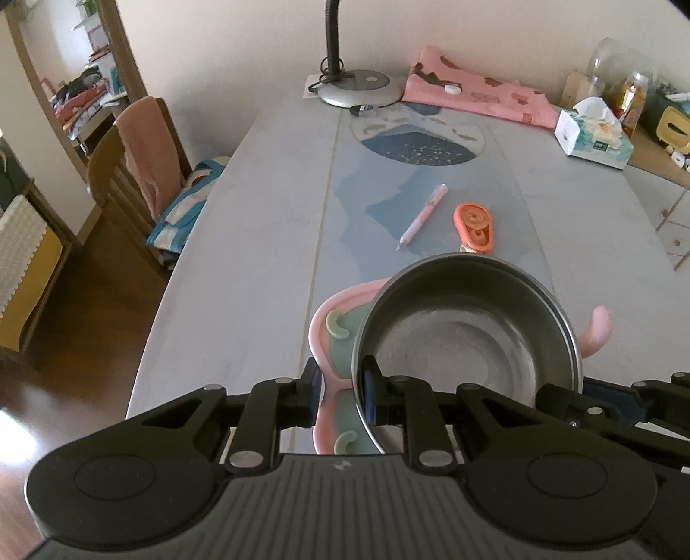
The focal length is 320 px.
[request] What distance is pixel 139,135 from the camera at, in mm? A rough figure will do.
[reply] That's 684 millimeters.
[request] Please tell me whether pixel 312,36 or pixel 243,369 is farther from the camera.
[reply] Pixel 312,36 is farther.
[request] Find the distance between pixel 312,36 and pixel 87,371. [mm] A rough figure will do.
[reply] Straight line: 1515 millimeters.
